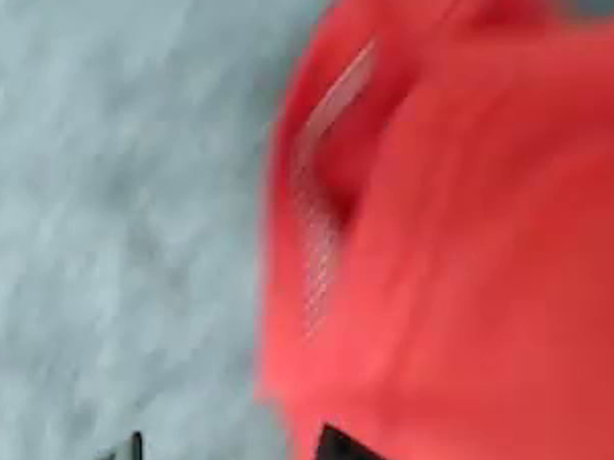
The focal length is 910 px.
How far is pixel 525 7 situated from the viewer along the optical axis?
0.646 ft

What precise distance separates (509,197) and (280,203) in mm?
50

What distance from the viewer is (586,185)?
0.678ft

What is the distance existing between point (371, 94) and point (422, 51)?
13mm

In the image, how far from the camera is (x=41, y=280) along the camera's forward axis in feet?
0.645

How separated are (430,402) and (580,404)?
0.034 meters

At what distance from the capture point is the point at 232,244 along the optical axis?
20.0 cm

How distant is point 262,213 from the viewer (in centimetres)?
20.0

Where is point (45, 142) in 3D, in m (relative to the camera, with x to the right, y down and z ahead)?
(-0.056, -0.019, 0.193)

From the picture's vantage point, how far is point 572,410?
0.696 ft

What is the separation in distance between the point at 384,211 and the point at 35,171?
0.248ft

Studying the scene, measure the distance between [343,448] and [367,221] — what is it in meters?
0.085

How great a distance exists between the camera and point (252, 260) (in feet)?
0.658

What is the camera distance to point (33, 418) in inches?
7.89

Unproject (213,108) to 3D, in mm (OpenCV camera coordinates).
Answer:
(-20, -26, 196)

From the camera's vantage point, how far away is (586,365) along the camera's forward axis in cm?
21.1

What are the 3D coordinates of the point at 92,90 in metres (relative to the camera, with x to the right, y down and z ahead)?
(-0.045, -0.029, 0.193)
